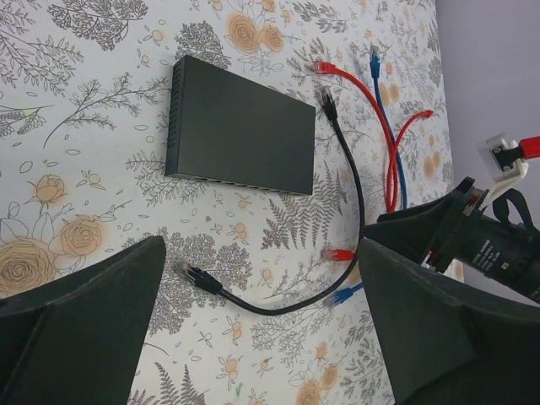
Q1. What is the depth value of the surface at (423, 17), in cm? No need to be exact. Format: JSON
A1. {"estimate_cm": 61}

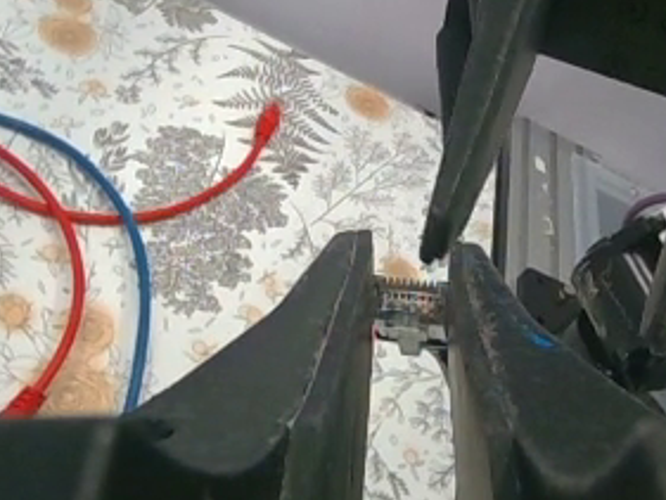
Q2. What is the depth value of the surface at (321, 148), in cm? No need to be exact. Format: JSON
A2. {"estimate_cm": 69}

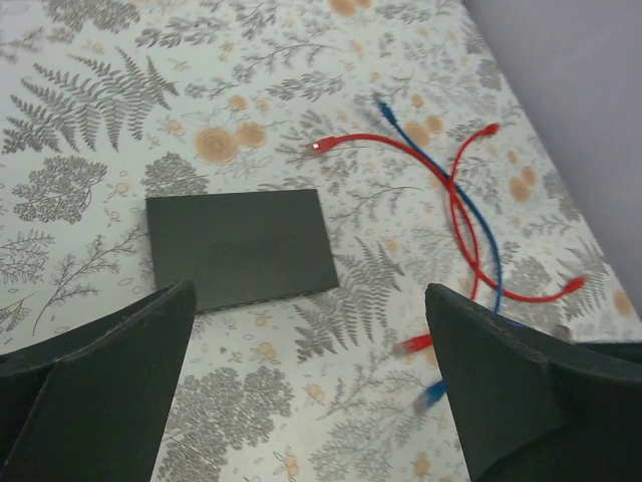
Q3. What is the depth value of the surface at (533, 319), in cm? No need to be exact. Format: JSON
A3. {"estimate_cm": 50}

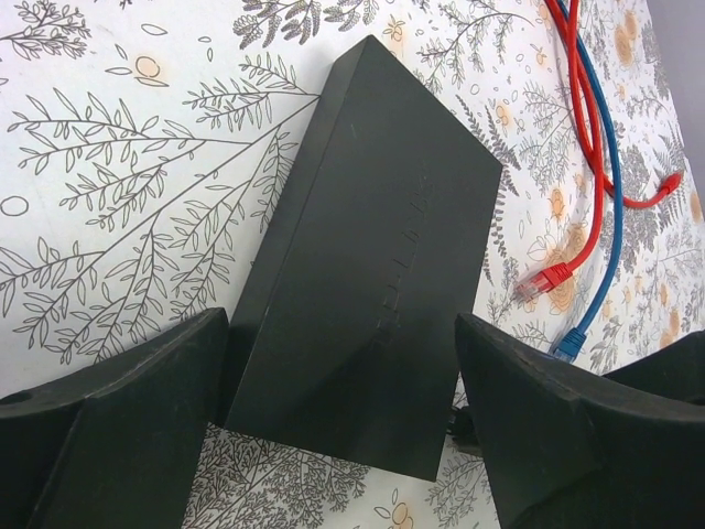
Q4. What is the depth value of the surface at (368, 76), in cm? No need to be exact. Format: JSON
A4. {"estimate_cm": 17}

